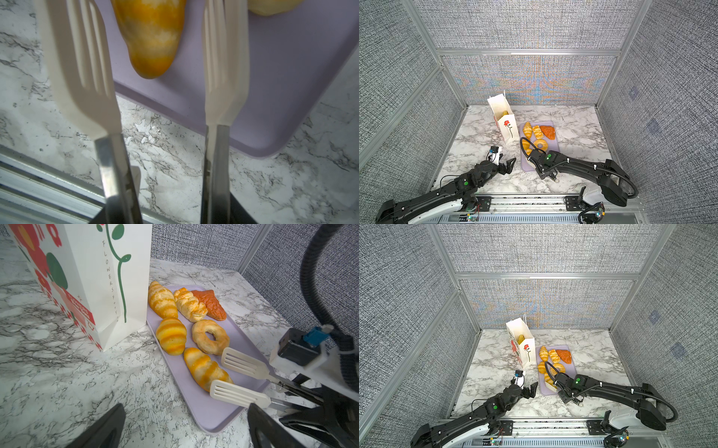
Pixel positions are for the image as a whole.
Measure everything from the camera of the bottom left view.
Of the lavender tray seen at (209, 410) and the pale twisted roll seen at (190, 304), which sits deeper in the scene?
The pale twisted roll, it's more distant.
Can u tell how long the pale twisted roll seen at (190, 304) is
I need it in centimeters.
close to 11 cm
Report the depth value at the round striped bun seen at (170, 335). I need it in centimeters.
About 26 cm from the camera.
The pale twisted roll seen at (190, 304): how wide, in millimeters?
It measures about 60 mm.
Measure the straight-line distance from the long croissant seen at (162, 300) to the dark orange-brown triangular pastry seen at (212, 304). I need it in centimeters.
I'd say 16 cm.
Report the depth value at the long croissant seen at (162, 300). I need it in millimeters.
Its depth is about 318 mm.
